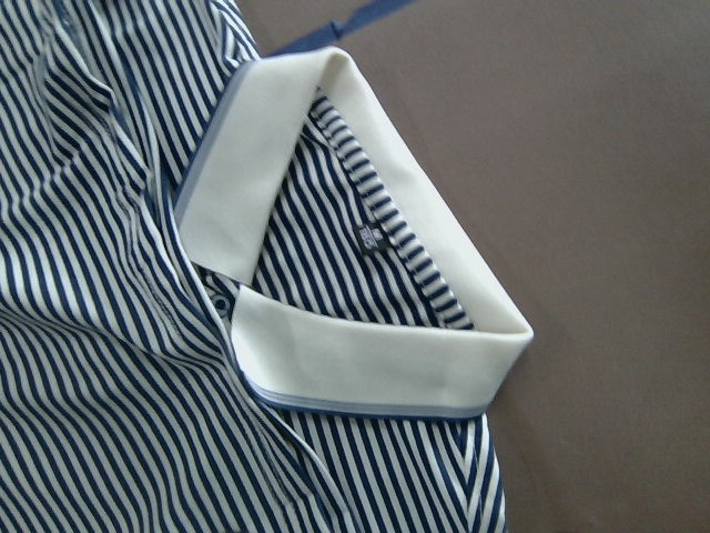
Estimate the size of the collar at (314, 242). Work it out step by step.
Real span ~ 16.9 cm
Endpoints: (221, 102), (430, 415)
Apparent span = sqrt((430 - 221)**2 + (415 - 102)**2) = 376 px
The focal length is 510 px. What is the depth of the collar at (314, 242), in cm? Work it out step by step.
Distance = focal length * real span / apparent span = 510 * 16.9 / 376 = 22.9 cm
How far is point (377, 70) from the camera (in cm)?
24.3
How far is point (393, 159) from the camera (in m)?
0.23
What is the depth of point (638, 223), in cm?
22.6
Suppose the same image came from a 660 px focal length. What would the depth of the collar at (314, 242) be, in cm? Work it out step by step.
Distance = focal length * real span / apparent span = 660 * 16.9 / 376 = 29.7 cm
